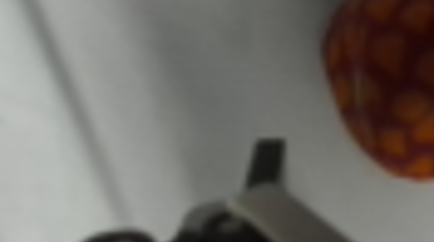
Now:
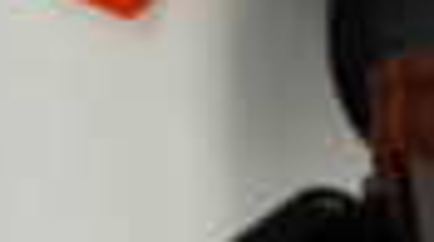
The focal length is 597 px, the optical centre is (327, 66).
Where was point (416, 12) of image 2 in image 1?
out of view
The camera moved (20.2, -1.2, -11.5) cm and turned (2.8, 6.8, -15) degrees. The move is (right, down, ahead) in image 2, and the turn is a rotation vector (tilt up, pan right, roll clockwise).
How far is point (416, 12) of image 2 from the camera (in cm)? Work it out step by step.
Same point in image 1: out of view, so can't triangulate
Estimated depth ≈ 33.1 cm
